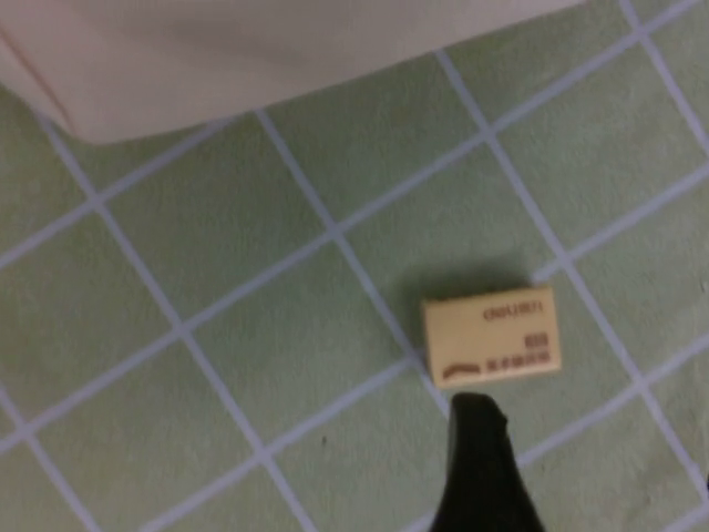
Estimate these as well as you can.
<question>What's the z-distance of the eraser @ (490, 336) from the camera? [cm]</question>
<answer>18.7 centimeters</answer>
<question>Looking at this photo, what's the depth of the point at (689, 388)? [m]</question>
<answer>0.198 meters</answer>
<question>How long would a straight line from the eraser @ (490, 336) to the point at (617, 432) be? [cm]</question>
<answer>5.0 centimeters</answer>
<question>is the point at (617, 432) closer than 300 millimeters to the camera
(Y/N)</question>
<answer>Y</answer>
